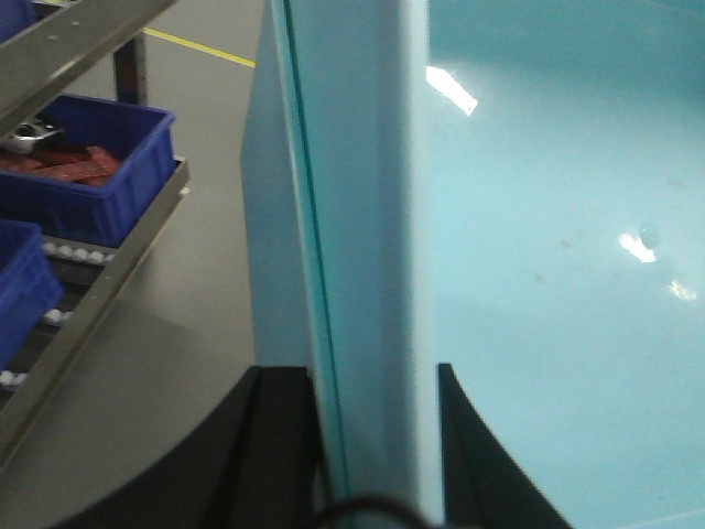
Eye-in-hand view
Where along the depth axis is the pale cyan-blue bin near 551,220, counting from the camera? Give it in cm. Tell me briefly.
Around 21.8 cm.
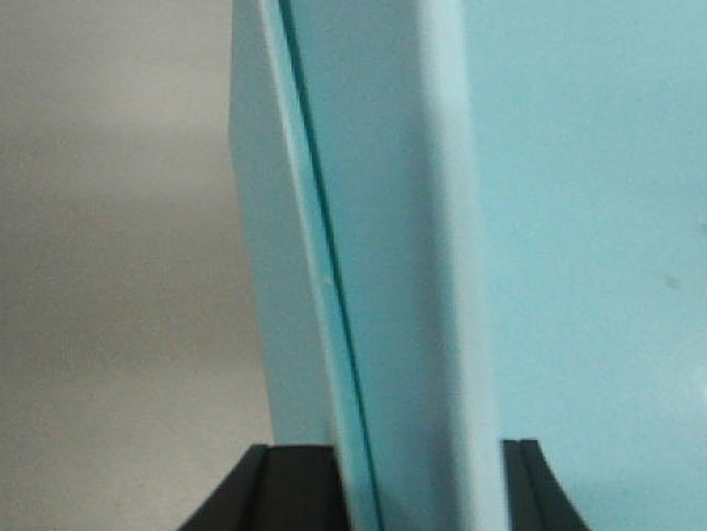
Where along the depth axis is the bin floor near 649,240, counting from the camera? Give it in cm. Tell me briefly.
Around 17.6 cm.
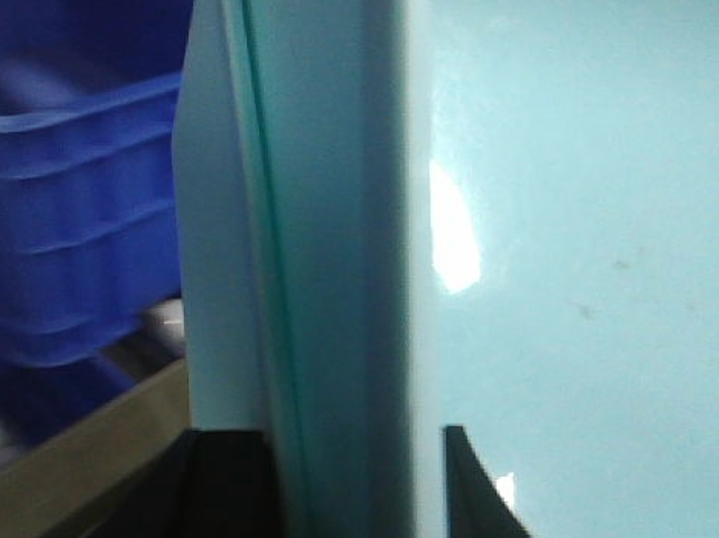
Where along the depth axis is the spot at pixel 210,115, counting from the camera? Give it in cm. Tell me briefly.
Around 12.2 cm.
